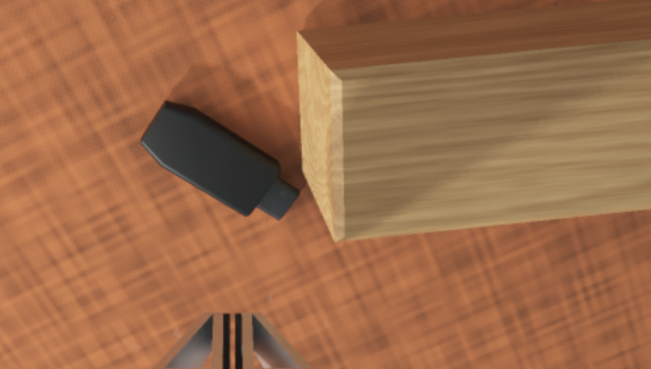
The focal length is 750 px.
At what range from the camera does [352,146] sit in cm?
12.4

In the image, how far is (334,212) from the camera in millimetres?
130

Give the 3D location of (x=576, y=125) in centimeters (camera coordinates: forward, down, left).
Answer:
(13.0, -0.9, -4.1)

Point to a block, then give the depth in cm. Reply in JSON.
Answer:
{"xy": [523, 114], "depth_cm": 12.8}

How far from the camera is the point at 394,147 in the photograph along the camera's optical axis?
0.413ft

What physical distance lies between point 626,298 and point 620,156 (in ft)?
0.24

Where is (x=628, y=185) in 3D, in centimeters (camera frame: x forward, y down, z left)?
(13.6, 0.0, -5.1)

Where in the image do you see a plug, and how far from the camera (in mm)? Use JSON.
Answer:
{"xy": [217, 160], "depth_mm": 155}

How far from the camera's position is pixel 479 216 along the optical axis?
0.437 feet

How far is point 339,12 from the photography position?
0.511ft

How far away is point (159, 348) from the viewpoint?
176 mm

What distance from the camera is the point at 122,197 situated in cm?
16.1

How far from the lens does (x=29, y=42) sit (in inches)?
5.74
